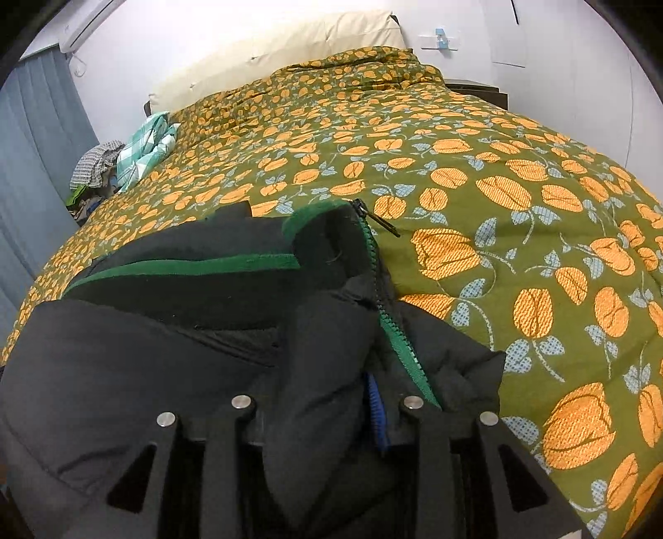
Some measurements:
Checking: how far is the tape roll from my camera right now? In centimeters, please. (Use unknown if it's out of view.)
unknown

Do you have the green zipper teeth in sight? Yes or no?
yes

